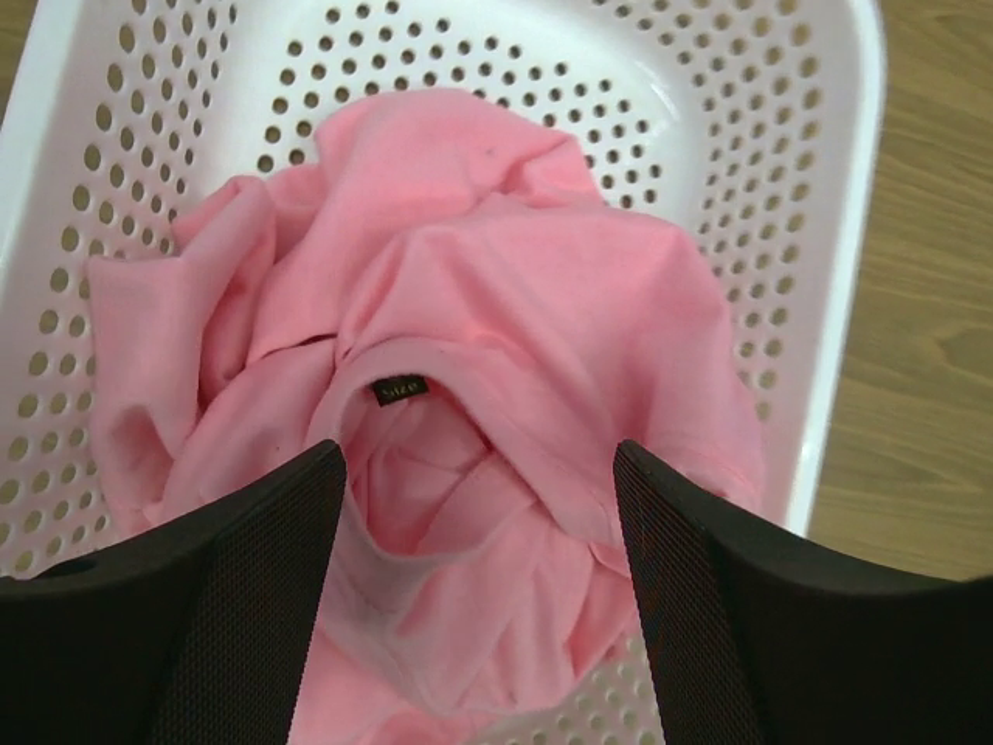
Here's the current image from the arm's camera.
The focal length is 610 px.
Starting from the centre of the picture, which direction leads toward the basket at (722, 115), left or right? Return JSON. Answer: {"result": "right"}
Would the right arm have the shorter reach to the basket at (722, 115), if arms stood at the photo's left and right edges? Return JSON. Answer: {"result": "yes"}
